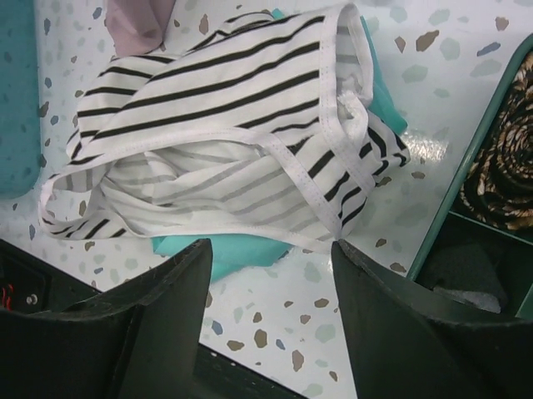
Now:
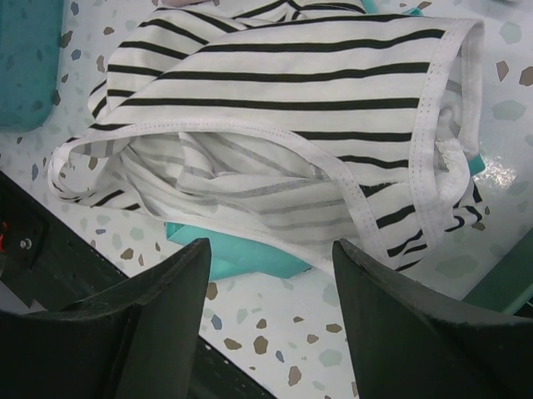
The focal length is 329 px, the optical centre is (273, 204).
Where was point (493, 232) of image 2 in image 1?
[432, 177]
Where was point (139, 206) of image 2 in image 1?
[125, 230]
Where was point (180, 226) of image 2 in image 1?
[163, 238]
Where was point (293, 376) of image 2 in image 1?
[297, 361]
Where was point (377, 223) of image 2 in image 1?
[309, 174]
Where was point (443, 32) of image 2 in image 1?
[324, 16]
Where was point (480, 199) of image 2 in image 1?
[404, 147]
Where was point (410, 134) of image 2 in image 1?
[318, 98]
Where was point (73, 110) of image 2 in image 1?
[58, 167]
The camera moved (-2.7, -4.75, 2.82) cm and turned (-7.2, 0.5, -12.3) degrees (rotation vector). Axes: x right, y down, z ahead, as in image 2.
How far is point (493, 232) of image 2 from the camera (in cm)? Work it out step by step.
Same point in image 1: (432, 177)
Lens distortion: small
Without the rotation = (432, 177) rotated by (7.2, -0.5, 12.3) degrees = (437, 170)
Parallax in y = 170 - 232 = -62 px
Pixels from centre = 170 - 204 = -34 px
Depth = (focal length × move down - pixels from centre × move ahead) / parallax = (329 × (-4.75) - (-34) × 2.82) / (-62) = (-1562.75 - (-95.88)) / (-62) = -1466.87 / (-62) = 23.7 cm
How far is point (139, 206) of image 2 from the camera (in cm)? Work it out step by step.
Same point in image 1: (125, 230)
Lens distortion: small
Without the rotation = (125, 230) rotated by (7.2, -0.5, 12.3) degrees = (123, 156)
Parallax in y = 156 - 206 = -50 px
Pixels from centre = 156 - 204 = -48 px
Depth = (focal length × move down - pixels from centre × move ahead) / parallax = (329 × (-4.75) - (-48) × 2.82) / (-50) = (-1562.75 - (-135.36)) / (-50) = -1427.39 / (-50) = 28.5 cm
